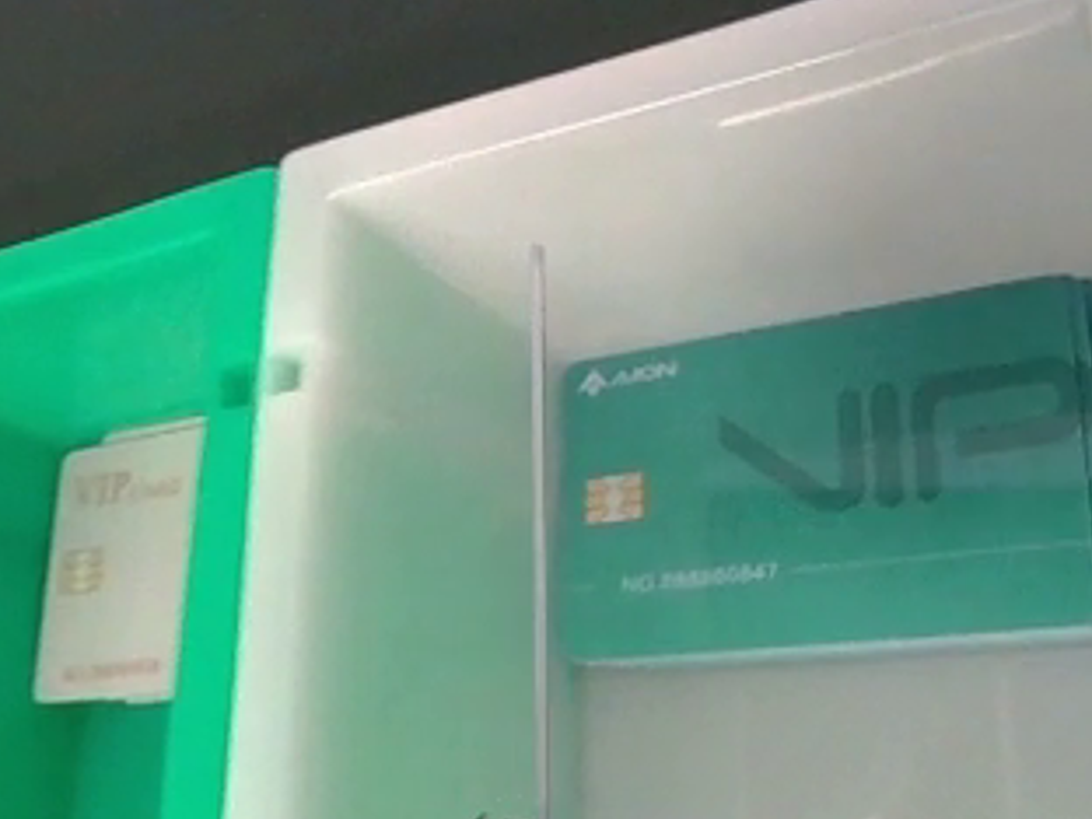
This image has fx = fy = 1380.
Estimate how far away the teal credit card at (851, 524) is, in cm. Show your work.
Actual size ≈ 5.3 cm
Opposite edges: (838, 315), (859, 644)
Size in the image = √((859 − 838)² + (644 − 315)²) = 330 px
Distance = focal length × actual size / size in the image = 1380 × 5.3 / 330 = 22.2 cm
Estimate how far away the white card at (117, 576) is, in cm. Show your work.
Actual size ≈ 5.6 cm
Opposite edges: (103, 698), (134, 430)
Size in the image = √((134 − 103)² + (698 − 430)²) = 270 px
Distance = focal length × actual size / size in the image = 1380 × 5.6 / 270 = 28.6 cm
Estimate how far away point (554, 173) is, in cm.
18.4
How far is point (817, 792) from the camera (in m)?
0.211
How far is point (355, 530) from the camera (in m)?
0.187
